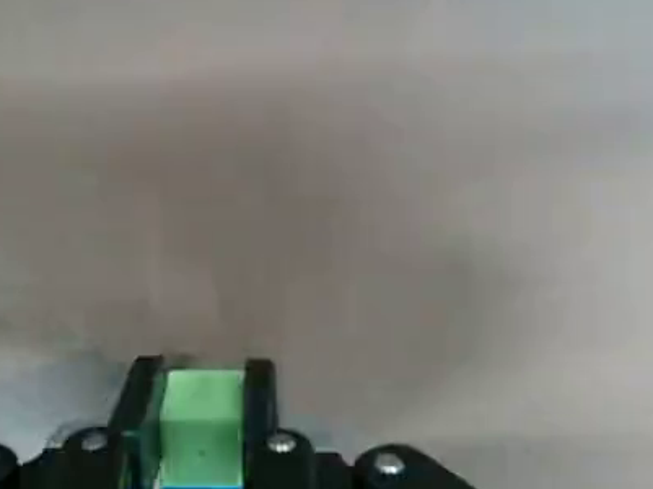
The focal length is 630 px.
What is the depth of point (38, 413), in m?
0.184
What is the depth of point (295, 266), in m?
0.171
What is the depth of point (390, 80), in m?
0.159
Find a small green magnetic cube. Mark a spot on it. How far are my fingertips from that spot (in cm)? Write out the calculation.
Where the fingertips would meet: pixel (207, 393), depth ≈ 15.6 cm
Small green magnetic cube: pixel (199, 414), depth ≈ 13.8 cm
Forward = object depth - fingertip depth = 13.8 - 15.6 = -1.8 cm
Right of the fingertips ≈ -0.1 cm
Down from the fingertips ≈ -0.1 cm
Distance = sqrt(forward^2 + right^2 + down^2) = sqrt((-1.8)^2 + (-0.1)^2 + (-0.1)^2) = 1.8 cm
